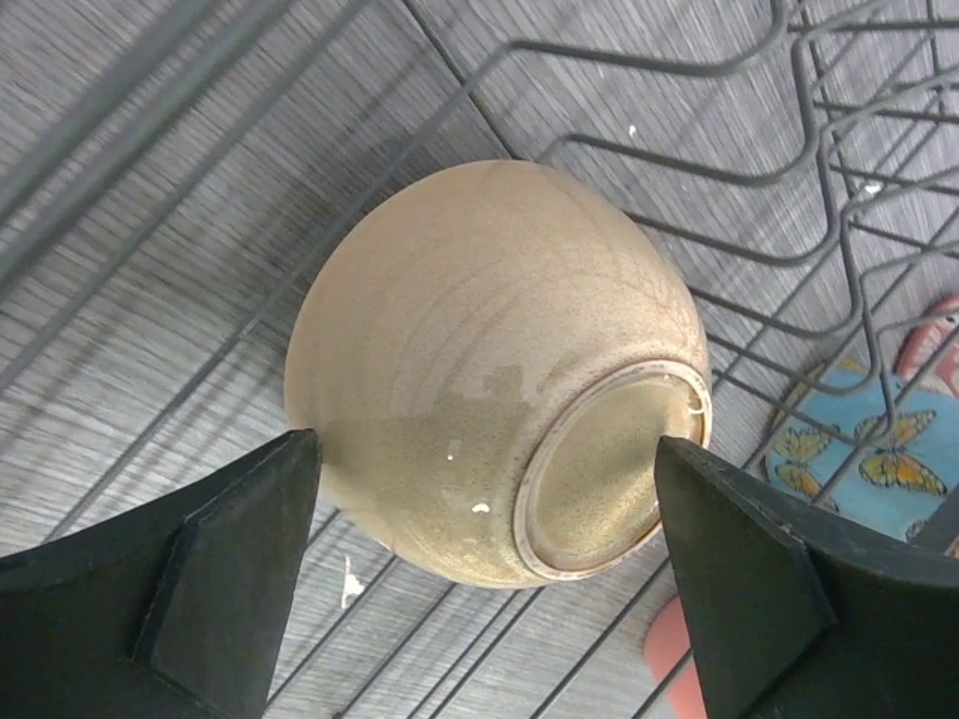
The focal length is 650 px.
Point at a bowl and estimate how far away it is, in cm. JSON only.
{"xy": [498, 358], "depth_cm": 11.8}
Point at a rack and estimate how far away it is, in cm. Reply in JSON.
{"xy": [842, 202], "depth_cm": 30.0}
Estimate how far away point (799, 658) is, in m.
0.077
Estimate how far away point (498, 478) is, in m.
0.121
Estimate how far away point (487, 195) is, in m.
0.130
